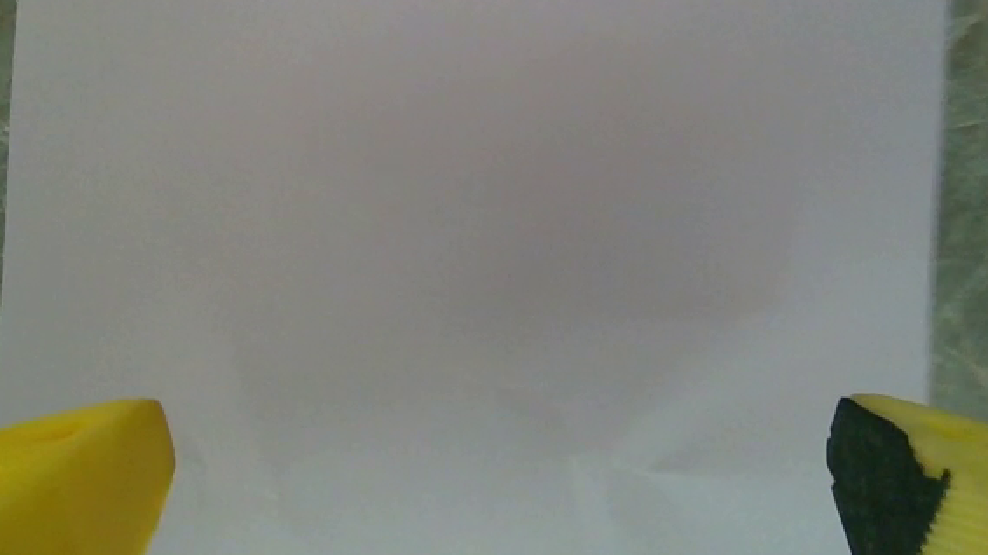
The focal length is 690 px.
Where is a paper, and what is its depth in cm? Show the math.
Location: (500, 276)
Endpoints: (6, 266), (926, 314)
Size in the image = sqrt((926 - 6)^2 + (314 - 266)^2) = 921 px
Real size ≈ 19.5 cm
Depth = focal length * real size / size in the image = 690 * 19.5 / 921 = 14.6 cm
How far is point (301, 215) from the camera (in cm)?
14.5
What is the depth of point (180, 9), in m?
0.145
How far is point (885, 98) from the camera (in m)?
0.140
